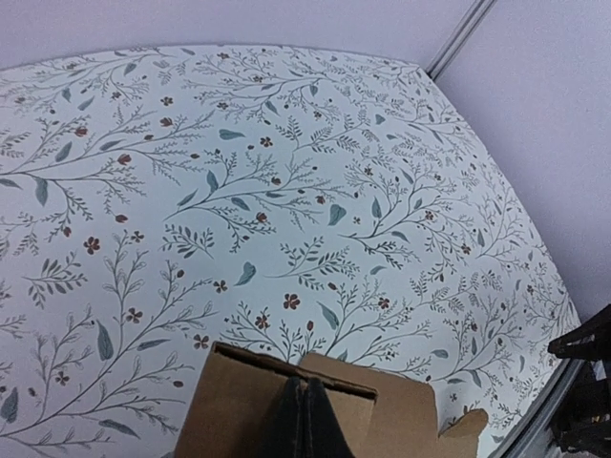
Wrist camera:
estimated depth of point 419,159 (centimeters) = 49.2
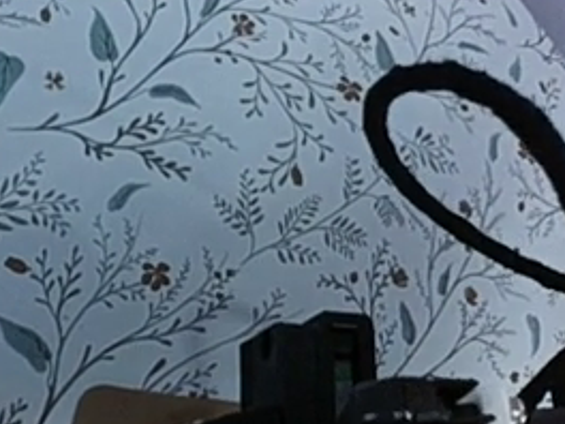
estimated depth of point 463,371 (centimeters) = 39.7
